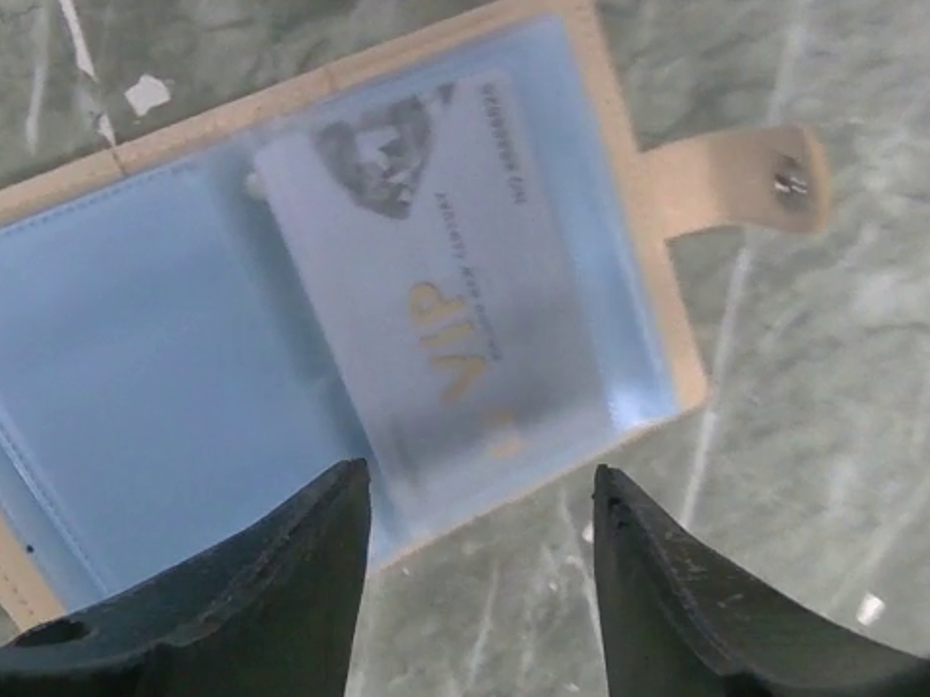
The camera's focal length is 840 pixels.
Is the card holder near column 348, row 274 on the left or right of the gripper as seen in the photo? Left for the card holder near column 348, row 274.
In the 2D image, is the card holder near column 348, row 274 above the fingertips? Yes.
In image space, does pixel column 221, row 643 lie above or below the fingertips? Pixel column 221, row 643 appears below the fingertips in the picture.
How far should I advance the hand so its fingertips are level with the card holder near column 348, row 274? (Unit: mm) About 48mm.
